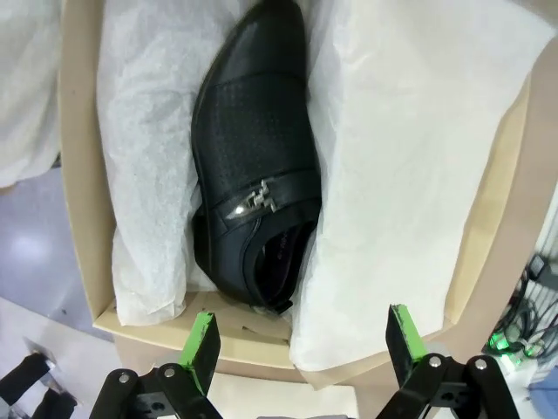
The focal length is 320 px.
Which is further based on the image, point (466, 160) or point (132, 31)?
point (466, 160)

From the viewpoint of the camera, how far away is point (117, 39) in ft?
0.669

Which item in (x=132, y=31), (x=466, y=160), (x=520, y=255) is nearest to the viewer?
(x=132, y=31)

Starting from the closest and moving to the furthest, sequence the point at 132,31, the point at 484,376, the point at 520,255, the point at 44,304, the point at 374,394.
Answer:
the point at 484,376 < the point at 132,31 < the point at 520,255 < the point at 374,394 < the point at 44,304

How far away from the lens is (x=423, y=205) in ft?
0.859

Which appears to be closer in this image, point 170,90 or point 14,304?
point 170,90

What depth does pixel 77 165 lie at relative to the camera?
0.229 m

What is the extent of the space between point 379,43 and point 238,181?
0.464ft

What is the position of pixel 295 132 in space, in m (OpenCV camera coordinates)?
(0.013, -0.065, 0.238)

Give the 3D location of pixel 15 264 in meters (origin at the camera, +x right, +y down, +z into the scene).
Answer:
(-1.923, 0.350, 1.714)

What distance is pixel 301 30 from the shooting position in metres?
0.226

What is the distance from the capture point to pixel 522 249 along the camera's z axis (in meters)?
0.338

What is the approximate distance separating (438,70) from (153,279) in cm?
30.0

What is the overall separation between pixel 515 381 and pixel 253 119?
2.262ft

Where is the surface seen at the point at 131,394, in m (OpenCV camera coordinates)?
(-0.048, 0.058, 0.084)

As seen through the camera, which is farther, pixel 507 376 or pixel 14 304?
pixel 14 304

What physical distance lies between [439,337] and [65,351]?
271.1 cm

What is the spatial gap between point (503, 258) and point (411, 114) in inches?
10.98

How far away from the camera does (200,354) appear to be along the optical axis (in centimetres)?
11.6

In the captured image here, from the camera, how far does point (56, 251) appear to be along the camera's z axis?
5.297 feet

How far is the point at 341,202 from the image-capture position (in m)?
0.207

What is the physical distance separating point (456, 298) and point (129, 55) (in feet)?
1.394

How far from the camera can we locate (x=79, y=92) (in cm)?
21.1
